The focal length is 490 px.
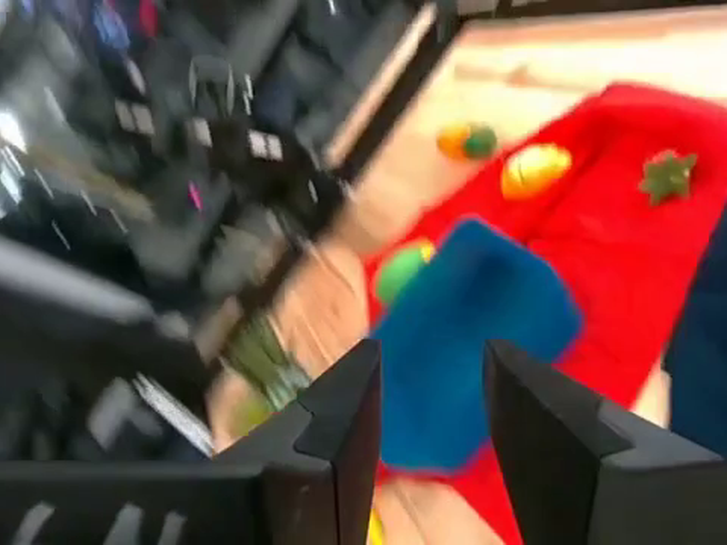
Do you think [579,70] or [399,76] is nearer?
[579,70]

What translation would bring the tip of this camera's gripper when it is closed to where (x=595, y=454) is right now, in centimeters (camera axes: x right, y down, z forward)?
(1.1, 0.3, -5.1)

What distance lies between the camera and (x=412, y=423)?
42.8 centimetres

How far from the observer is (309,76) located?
3.41 m

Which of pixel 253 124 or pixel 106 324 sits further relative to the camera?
pixel 106 324

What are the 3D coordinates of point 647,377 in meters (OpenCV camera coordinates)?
(0.185, 0.068, 0.307)

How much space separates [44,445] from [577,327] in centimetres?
87.2

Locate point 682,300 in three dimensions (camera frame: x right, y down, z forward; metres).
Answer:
(0.210, 0.018, 0.310)

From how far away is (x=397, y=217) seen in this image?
626 mm

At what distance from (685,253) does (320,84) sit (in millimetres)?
3353

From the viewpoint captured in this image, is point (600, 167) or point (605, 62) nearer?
point (600, 167)

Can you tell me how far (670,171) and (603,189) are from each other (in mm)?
61

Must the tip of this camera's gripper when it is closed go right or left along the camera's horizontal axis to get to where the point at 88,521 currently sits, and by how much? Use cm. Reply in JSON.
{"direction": "left", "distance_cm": 3.8}

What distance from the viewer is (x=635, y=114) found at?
1.259 ft

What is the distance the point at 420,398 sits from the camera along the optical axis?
1.447 feet

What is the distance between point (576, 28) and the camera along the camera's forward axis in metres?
0.53

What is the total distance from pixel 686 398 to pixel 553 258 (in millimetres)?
155

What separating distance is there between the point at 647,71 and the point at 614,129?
7.7cm

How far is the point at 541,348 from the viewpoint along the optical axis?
340 millimetres

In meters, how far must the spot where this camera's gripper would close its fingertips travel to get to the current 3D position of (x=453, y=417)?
0.25

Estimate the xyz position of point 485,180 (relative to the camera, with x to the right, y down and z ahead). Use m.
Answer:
(0.132, -0.098, 0.521)

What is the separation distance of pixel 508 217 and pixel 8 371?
1.26 meters

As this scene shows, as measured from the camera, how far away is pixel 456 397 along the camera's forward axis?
0.41m

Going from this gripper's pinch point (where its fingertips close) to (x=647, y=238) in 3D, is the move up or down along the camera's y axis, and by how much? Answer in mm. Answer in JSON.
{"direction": "up", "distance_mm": 44}

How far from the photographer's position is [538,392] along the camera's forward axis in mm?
75

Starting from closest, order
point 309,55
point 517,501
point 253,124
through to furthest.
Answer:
point 517,501, point 253,124, point 309,55

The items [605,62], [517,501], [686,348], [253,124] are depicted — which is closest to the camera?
[517,501]
